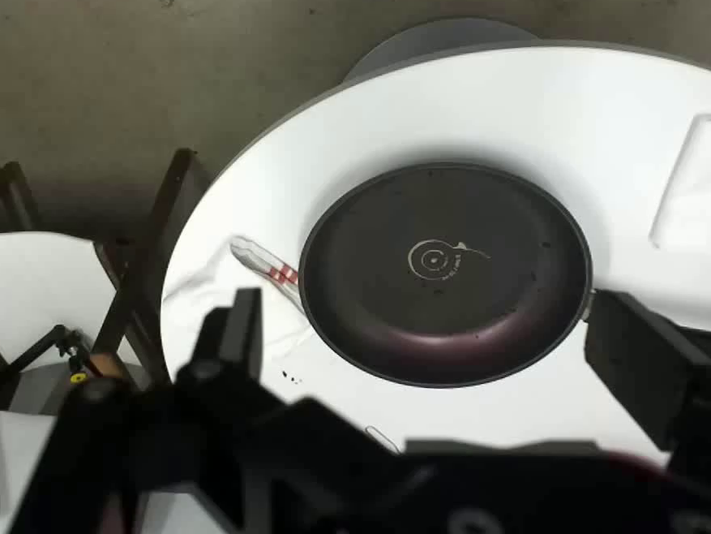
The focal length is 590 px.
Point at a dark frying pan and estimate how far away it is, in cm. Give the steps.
Position in the image: (445, 260)
Edges: (300, 275), (591, 275)
Span in the image = 591 - 300 = 291 px
Physical span ≈ 32.1 cm
Distance = focal length × physical span / span in the image = 590 × 32.1 / 291 = 65.1 cm
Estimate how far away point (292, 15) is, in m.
1.30
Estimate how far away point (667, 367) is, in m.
0.13
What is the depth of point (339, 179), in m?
0.67
